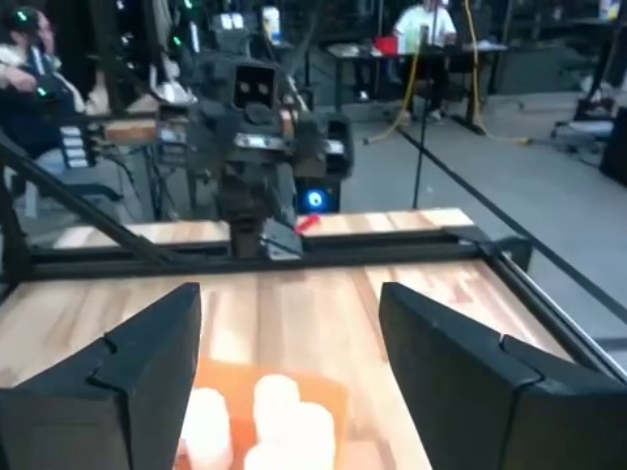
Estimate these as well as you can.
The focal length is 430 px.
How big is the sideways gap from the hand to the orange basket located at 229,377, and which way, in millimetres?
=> I'd say 37 mm left.
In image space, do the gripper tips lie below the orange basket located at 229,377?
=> No.
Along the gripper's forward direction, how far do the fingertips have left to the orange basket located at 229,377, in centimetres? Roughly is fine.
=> Roughly 22 cm ahead of the tips.
